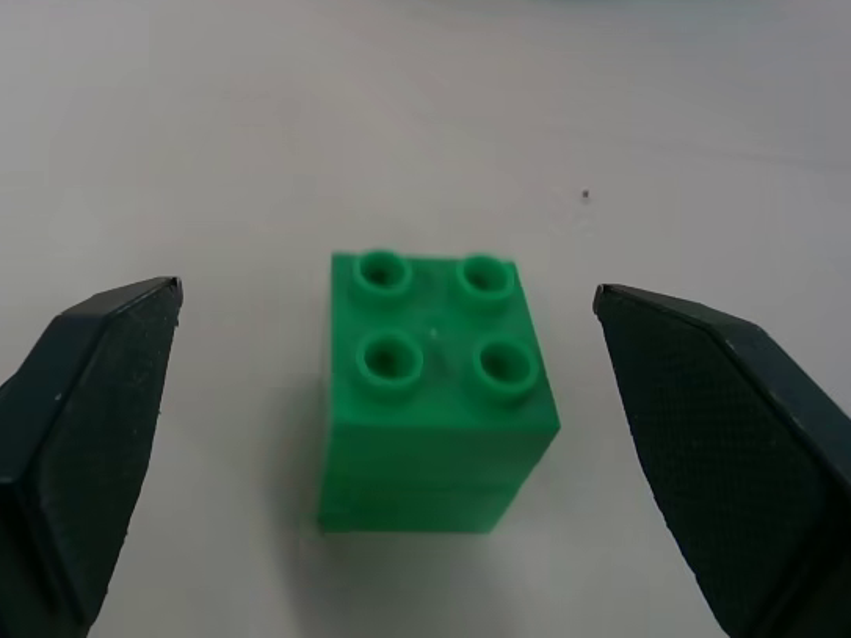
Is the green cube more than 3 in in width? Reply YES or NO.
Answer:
NO
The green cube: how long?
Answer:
approximately 1.9 in
